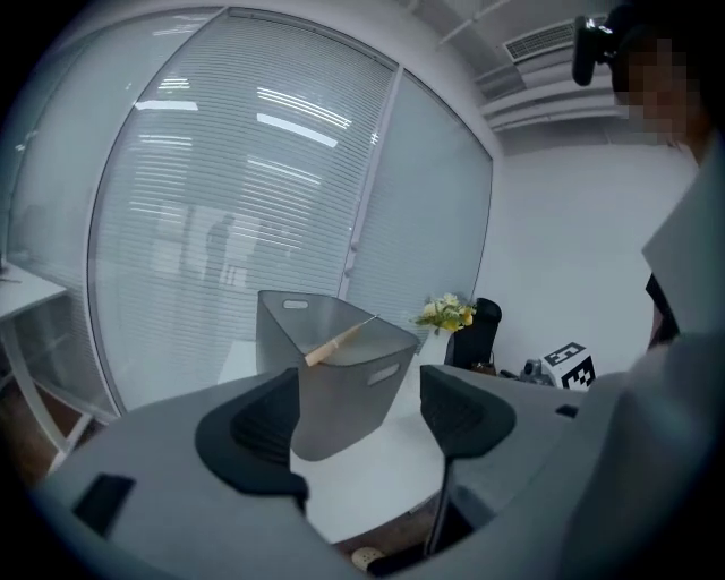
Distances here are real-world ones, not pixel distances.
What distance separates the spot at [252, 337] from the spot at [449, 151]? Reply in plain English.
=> 150 cm
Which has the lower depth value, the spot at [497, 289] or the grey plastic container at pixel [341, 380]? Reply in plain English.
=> The grey plastic container at pixel [341, 380] is in front.
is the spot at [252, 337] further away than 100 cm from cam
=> No.
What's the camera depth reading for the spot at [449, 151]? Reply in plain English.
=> It's 88 cm away.
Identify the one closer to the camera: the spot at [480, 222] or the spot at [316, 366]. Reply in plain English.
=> The closer one is the spot at [316, 366].
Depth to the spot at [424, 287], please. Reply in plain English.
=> 96 cm, roughly.
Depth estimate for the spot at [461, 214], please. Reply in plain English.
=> The spot at [461, 214] sits about 102 cm away.
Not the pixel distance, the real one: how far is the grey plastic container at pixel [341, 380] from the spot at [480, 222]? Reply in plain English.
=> About 152 cm apart.
